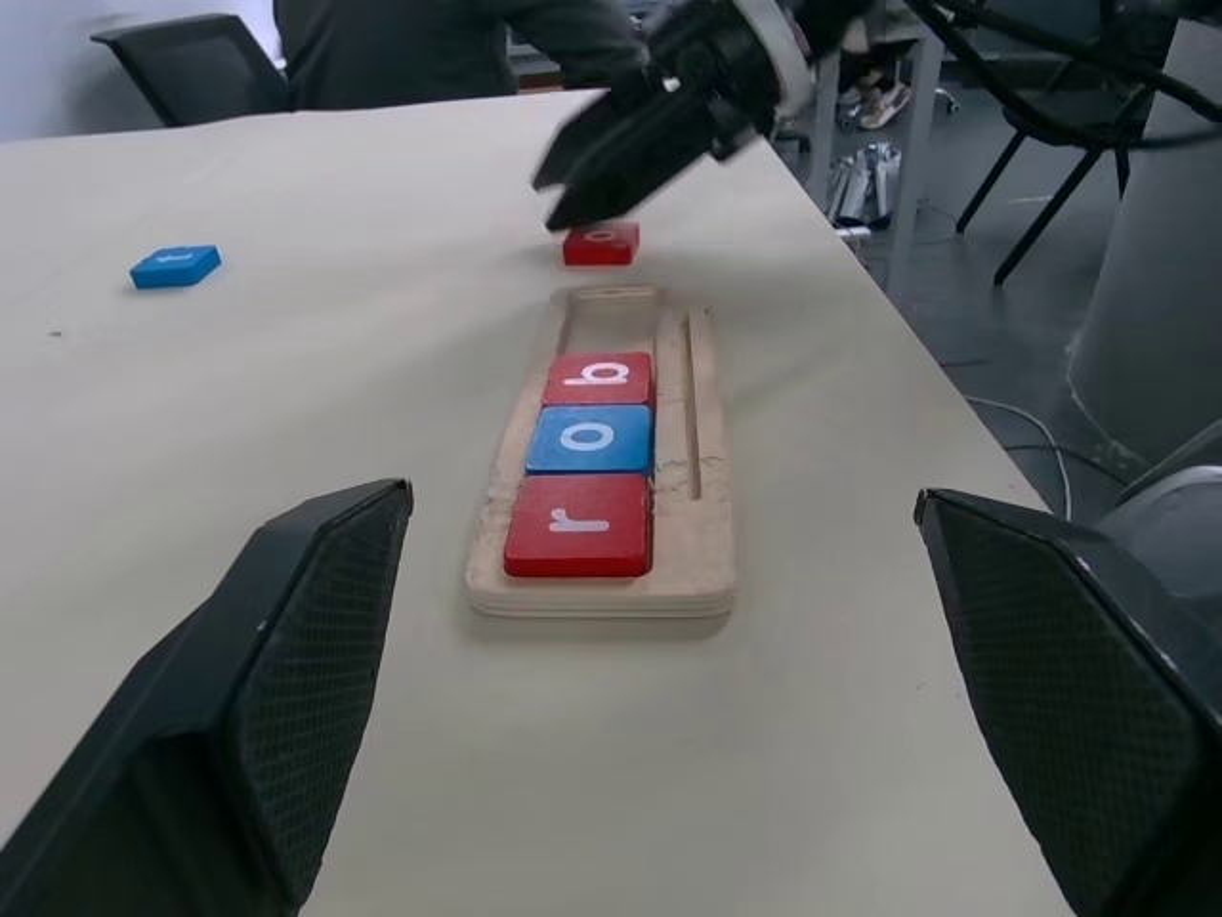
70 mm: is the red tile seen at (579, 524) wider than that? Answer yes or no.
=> no
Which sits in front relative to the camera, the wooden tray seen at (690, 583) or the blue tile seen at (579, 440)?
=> the wooden tray
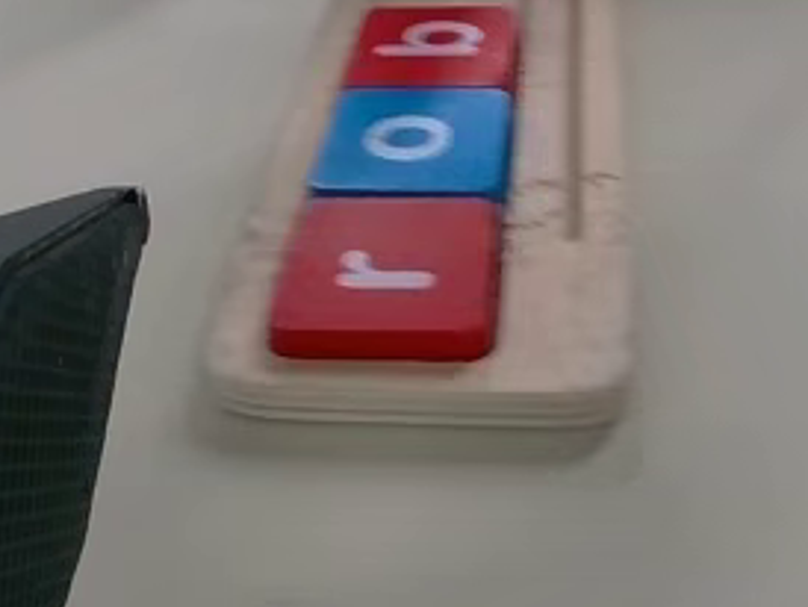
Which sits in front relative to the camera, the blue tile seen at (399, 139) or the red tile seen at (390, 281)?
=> the red tile
